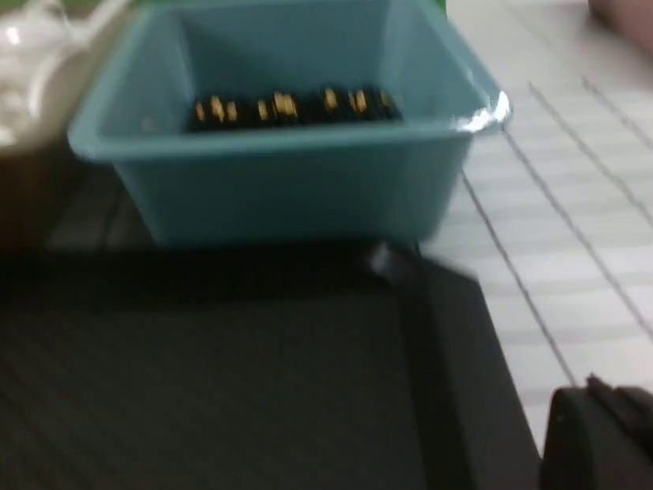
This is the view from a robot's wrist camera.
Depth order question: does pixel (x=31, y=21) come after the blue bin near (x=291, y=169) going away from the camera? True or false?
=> true
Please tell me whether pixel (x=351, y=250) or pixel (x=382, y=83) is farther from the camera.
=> Pixel (x=382, y=83) is further.
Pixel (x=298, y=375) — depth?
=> I'd say 34.8 centimeters.
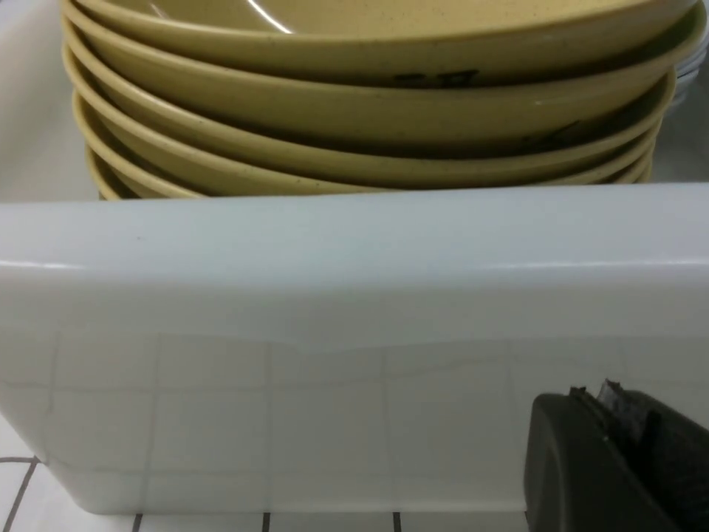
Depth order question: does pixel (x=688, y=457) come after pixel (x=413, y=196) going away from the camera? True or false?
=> false
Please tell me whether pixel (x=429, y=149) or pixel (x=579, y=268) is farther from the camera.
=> Pixel (x=429, y=149) is further.
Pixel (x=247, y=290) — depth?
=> I'd say 12.5 centimeters.
